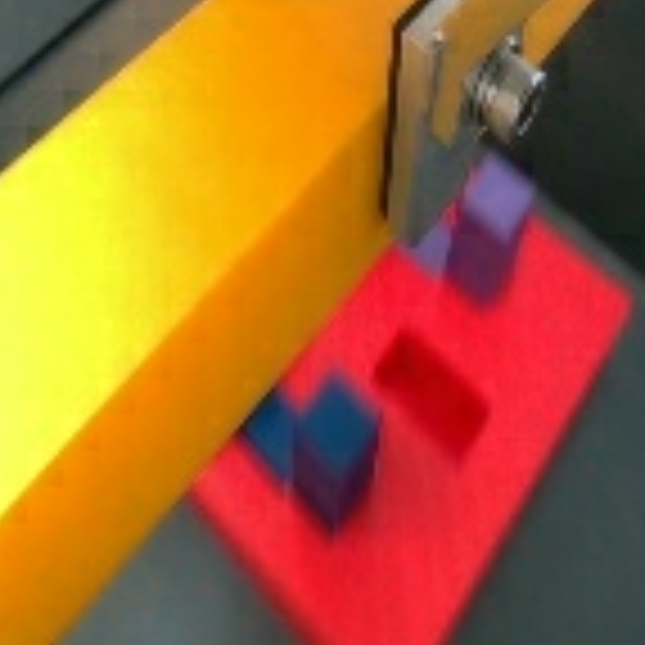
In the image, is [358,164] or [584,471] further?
[584,471]

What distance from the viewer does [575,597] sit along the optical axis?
15.84 inches

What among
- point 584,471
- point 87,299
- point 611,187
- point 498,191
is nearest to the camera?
point 87,299

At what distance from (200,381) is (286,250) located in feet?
0.07

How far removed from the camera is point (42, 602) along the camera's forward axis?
11.3cm

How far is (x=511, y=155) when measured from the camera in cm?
50.9

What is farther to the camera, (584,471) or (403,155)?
(584,471)

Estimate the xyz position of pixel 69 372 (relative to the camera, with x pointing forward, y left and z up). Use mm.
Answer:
(103, 37, -5)

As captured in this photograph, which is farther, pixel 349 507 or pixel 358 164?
pixel 349 507

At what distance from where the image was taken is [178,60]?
130 mm

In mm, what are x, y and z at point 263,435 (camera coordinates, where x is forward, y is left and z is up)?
(386, 32, -46)

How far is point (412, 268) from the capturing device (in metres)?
0.43

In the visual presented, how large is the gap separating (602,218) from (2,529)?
0.46m

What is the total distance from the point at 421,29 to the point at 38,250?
0.07 meters

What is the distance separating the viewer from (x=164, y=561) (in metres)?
0.40

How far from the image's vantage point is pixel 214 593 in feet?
1.31

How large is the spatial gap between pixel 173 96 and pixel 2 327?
0.142 ft

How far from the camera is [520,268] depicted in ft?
1.38

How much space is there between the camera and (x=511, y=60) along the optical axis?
11.8cm

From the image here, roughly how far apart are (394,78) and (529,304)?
30.6 cm

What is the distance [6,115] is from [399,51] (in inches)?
19.34

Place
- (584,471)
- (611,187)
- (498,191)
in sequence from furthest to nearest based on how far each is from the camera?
(611,187), (584,471), (498,191)

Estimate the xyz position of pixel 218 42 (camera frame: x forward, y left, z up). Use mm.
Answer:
(132, 20, 40)
